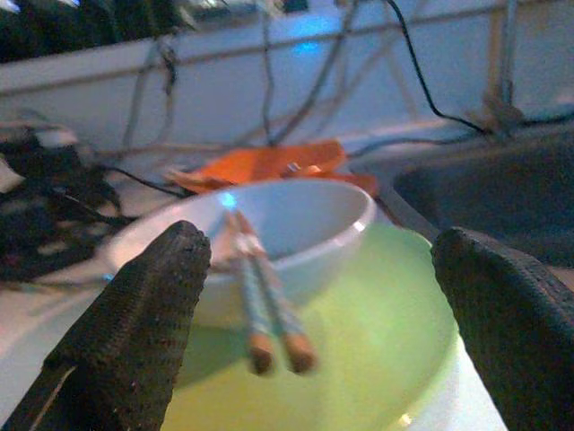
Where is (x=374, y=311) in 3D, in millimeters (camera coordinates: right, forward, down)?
(50, 212, 56)

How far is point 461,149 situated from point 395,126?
0.361 ft

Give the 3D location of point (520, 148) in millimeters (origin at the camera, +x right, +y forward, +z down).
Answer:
(347, 536, -102)

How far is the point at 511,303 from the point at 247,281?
0.291 feet

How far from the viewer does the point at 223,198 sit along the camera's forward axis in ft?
0.943

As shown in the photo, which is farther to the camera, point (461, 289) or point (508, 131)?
point (508, 131)

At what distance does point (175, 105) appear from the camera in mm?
569

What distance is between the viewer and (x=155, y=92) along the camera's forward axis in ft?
1.848

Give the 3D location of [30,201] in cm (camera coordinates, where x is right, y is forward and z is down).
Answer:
(-26.1, 36.3, -1.5)

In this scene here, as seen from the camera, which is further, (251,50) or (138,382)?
(251,50)

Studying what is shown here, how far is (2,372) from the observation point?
23.2 cm

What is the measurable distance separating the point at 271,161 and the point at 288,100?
13.7 centimetres

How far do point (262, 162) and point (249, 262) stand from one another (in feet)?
1.151

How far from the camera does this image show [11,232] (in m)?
0.345

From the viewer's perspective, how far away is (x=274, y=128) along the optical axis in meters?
0.581

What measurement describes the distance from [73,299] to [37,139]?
1.080 ft

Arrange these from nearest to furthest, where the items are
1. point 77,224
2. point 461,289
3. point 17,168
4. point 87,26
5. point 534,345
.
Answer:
1. point 534,345
2. point 461,289
3. point 77,224
4. point 17,168
5. point 87,26

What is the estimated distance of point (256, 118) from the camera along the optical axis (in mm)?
575

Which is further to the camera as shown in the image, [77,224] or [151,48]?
[151,48]

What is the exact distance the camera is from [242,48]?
0.536 metres

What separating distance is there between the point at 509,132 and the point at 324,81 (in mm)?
308

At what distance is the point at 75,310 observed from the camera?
0.290m

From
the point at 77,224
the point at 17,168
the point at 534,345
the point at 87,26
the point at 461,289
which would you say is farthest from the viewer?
the point at 87,26
